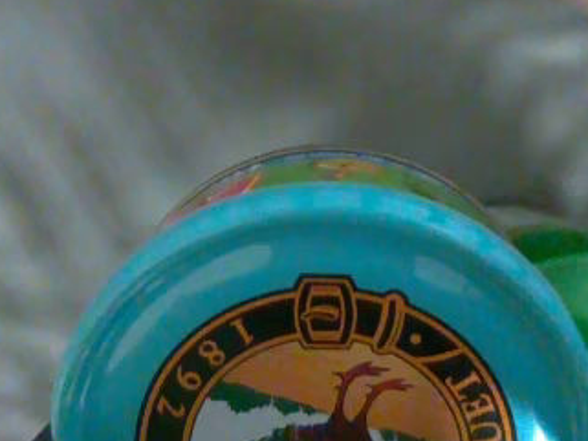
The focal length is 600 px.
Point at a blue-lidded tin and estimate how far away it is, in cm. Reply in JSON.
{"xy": [328, 376], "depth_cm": 7.4}
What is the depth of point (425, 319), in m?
0.07
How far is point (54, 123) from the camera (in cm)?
21.1
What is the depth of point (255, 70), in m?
0.20
